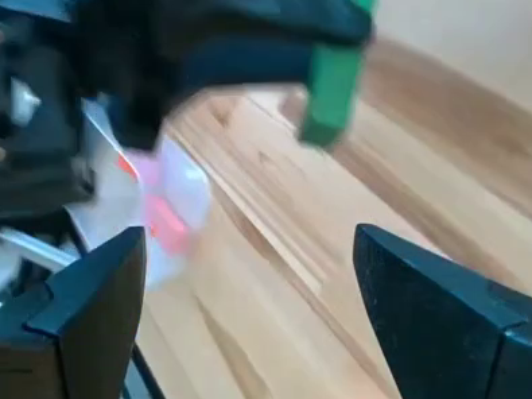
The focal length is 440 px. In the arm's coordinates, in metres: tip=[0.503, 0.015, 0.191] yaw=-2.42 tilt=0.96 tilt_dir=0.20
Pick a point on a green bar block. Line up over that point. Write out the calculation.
Green bar block: at (337, 61)
Where the gripper would land: (512, 217)
Error right in the image ≈ -0.012 m
Error up in the image ≈ 0.059 m
Image right, in the arm's axes = (cos(yaw), sin(yaw)) = (cos(-2.42), sin(-2.42)) = (-0.751, -0.661)
Image up, in the arm's axes = (-sin(yaw), cos(yaw)) = (0.661, -0.751)
Move = error right * image right + error up * image up = -0.012 * (-0.751, -0.661) + 0.059 * (0.661, -0.751) = (0.048, -0.036) m
Target = tip + move = (0.503, 0.015) + (0.048, -0.036) = (0.551, -0.021) m
Length of the move = sqrt(0.048^2 + (-0.036)^2) = 0.060 m
Lined up to begin with (within 0.02 m)? 0.060 >= 0.02, so no
